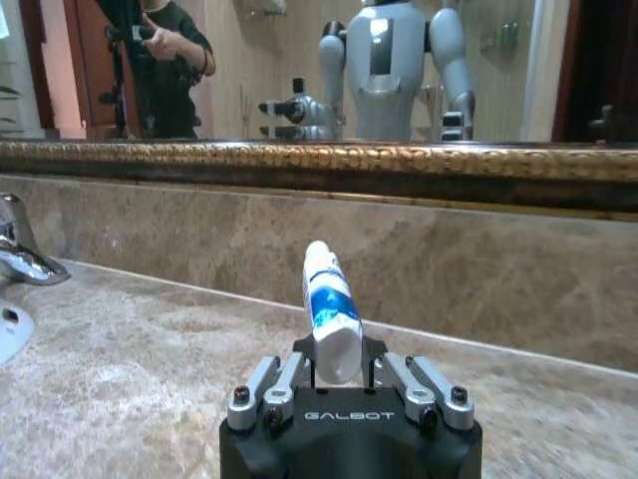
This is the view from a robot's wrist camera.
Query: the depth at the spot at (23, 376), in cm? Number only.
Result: 35.4
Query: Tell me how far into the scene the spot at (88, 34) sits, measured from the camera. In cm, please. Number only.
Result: 216.8
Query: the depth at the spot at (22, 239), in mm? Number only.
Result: 558
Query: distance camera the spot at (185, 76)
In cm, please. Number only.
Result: 149.8
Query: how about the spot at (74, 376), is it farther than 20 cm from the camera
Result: yes
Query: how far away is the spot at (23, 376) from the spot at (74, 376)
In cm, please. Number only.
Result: 5.5
